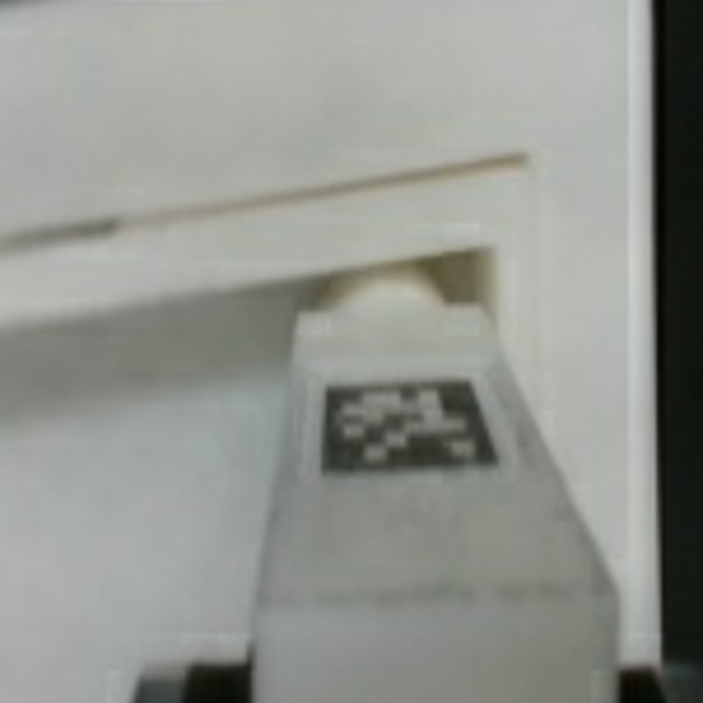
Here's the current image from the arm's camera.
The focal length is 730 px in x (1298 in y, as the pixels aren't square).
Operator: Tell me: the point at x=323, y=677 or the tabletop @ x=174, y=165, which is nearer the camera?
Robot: The point at x=323, y=677.
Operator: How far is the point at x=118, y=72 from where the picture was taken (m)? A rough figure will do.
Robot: 0.12 m.
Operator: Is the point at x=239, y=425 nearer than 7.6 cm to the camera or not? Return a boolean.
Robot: False
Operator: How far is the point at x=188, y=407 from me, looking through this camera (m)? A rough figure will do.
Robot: 0.15 m.
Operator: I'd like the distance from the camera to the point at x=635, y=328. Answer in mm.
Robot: 123 mm.
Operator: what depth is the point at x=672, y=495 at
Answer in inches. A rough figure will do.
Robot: 6 in.
